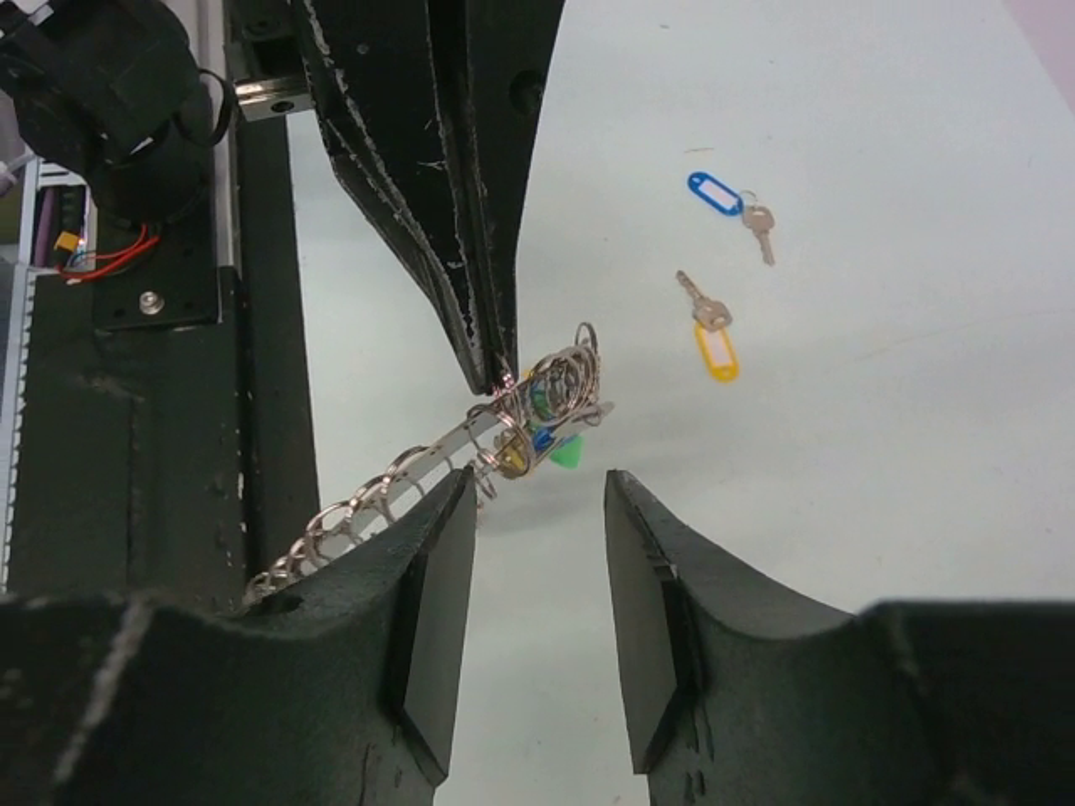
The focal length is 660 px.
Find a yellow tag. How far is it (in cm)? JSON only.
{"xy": [723, 368], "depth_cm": 45.3}
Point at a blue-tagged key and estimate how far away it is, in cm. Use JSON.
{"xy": [702, 185], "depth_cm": 51.1}
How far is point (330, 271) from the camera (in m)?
0.443
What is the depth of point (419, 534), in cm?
10.1
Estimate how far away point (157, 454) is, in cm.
37.7
